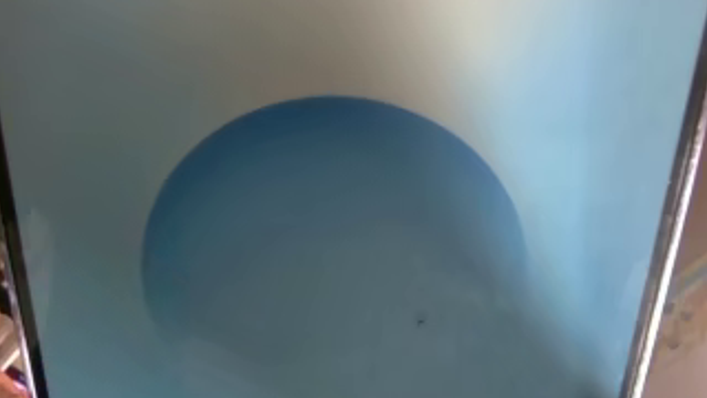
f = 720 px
straight-line distance the point at (420,118) to the point at (367,102) (cm): 0.5
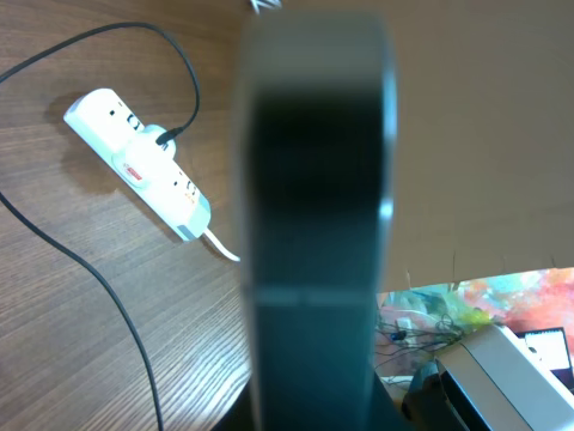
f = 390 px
straight-line distance the point at (407,347) to the point at (38,134) (cm): 252.6
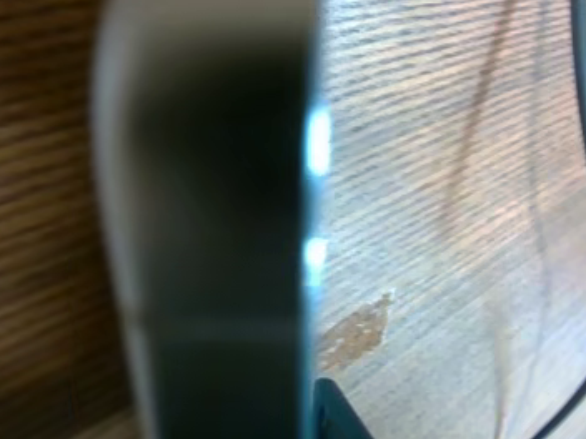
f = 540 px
straight-line distance the point at (378,330) to the point at (55,80) (cm): 10.3
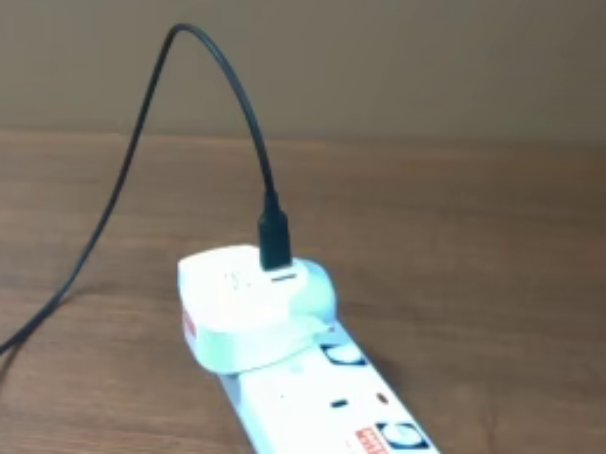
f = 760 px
straight-line distance the point at (391,216) to the point at (527,225) (cm): 9.0
